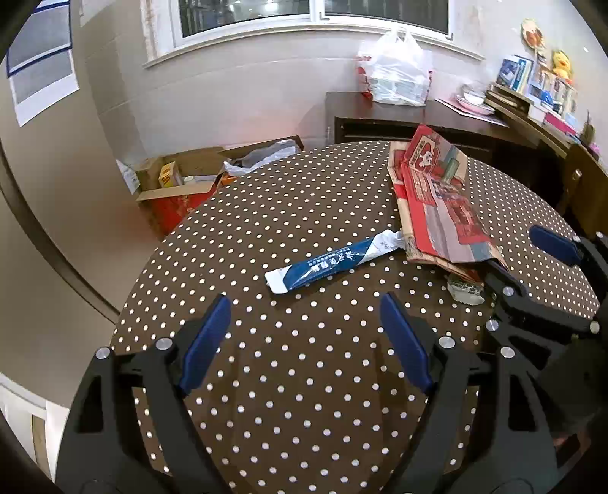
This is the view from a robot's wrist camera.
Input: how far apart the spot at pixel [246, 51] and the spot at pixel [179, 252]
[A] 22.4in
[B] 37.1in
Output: [B]
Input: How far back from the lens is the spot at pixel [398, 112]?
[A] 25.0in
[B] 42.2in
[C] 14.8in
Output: [A]
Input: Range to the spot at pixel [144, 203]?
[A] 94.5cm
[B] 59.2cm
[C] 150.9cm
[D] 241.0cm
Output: [A]
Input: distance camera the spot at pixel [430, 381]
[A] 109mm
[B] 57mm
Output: [B]
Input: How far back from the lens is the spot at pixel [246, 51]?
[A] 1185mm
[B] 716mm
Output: [B]
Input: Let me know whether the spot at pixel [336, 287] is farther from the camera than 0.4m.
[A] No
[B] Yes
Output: [A]
